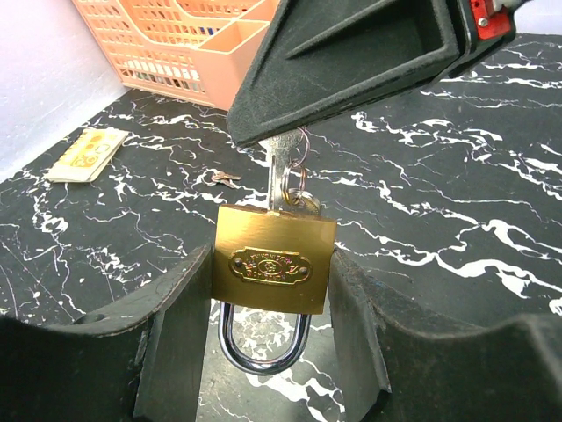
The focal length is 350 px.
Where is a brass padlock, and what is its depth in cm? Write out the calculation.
Position in the image: (272, 254)
Endpoints: (215, 252), (328, 268)
Size in the image = √((328 - 215)² + (268 - 252)²) = 114 px
Physical size ≈ 4.5 cm
Distance = focal length · physical size / size in the image = 350 · 4.5 / 114 = 13.8 cm
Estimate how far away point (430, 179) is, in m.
0.326
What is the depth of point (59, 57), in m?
0.531
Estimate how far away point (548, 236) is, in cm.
26.4
